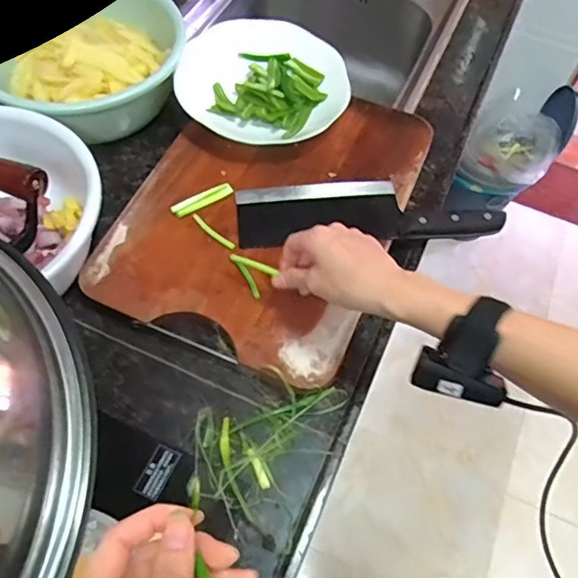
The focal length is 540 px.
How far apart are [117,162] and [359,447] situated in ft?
2.88

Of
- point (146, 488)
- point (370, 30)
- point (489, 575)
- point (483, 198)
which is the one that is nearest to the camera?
point (146, 488)

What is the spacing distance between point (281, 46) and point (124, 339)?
43.2cm

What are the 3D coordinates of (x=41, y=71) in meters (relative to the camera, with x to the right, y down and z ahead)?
(-0.305, -0.268, 0.660)

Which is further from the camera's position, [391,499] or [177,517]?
[391,499]

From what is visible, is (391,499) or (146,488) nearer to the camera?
(146,488)

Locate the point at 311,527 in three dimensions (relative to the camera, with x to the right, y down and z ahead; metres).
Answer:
(0.019, 0.204, 0.458)

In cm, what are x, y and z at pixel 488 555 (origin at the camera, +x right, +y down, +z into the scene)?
(43.4, 57.8, 116.3)

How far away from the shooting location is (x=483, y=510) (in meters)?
1.20

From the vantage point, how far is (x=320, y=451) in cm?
49.0

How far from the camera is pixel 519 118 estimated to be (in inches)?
54.80

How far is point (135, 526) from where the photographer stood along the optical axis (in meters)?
0.27

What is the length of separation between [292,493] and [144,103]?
46.5cm

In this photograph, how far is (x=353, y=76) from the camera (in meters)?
1.03

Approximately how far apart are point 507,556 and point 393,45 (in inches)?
42.31

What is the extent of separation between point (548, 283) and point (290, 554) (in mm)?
1357

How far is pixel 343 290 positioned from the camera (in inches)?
16.61

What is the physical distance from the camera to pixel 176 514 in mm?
271

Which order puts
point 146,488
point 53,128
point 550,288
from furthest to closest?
point 550,288, point 53,128, point 146,488

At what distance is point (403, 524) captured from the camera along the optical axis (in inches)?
46.89

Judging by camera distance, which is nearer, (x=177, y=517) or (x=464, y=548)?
(x=177, y=517)

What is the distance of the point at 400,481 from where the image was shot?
123.0cm

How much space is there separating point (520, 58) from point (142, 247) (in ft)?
3.86
